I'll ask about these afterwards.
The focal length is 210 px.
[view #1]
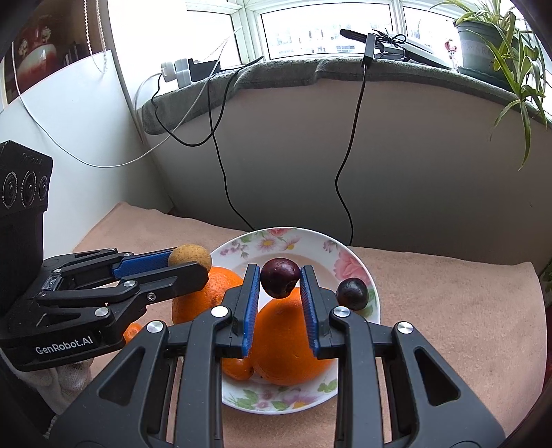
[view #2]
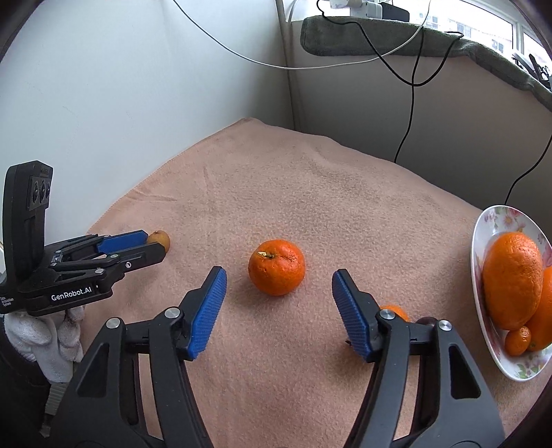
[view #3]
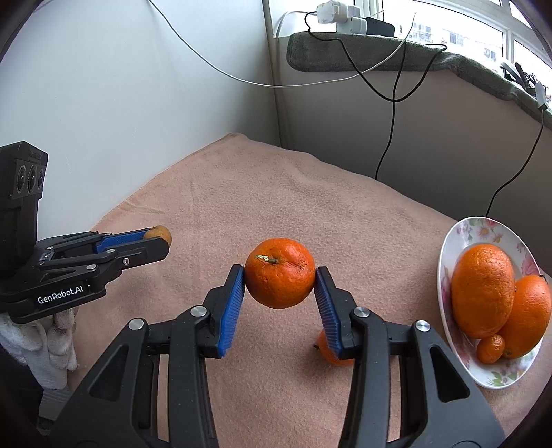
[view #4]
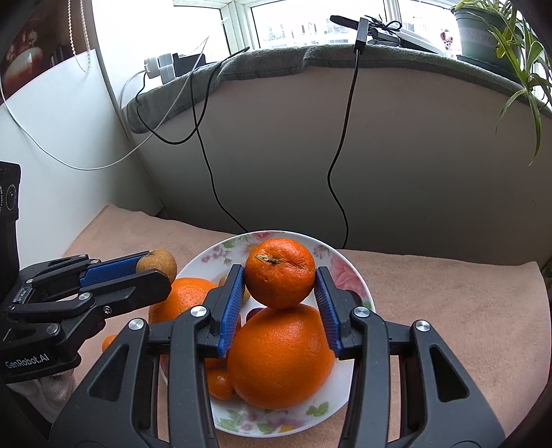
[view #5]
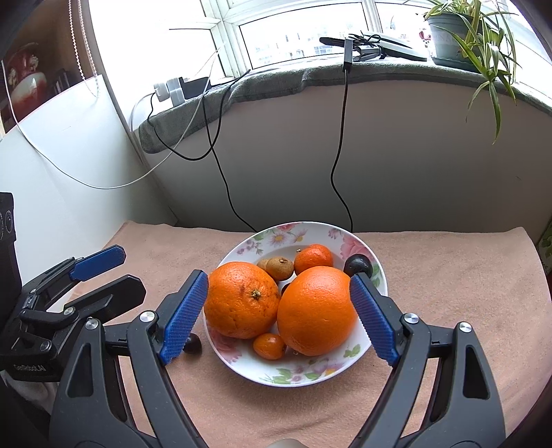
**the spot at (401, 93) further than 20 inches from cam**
No.

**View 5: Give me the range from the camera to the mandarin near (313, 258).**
7.7 inches from the camera.

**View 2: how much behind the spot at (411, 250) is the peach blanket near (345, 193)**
2.1 inches more distance.

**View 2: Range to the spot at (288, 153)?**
That's 10.7 inches.

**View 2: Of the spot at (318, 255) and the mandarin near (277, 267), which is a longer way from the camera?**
The spot at (318, 255) is further away.

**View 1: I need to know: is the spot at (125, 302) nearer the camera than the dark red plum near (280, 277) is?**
Yes.

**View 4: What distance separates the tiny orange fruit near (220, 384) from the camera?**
Depth: 4.2 inches.

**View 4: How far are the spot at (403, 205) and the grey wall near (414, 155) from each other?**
approx 3.5 inches

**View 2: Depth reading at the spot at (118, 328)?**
Maybe 2.3 inches.

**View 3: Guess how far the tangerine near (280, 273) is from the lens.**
Somewhere near 4.1 inches.

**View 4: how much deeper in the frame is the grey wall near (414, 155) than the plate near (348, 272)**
Estimated 3.2 inches.

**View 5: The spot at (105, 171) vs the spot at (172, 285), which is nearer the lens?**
The nearer one is the spot at (172, 285).

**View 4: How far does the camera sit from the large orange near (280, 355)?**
Depth: 3.6 inches.

